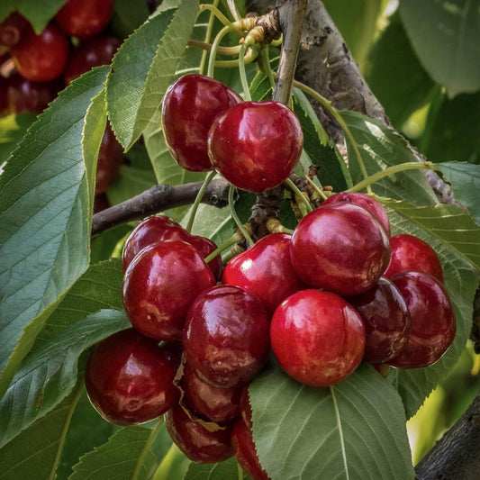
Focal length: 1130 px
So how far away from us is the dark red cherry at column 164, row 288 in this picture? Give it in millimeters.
259 millimeters
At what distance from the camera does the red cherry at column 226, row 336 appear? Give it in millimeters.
249 millimeters
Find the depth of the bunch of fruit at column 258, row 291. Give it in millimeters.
261 millimeters
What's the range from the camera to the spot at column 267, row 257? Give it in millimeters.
261 millimeters
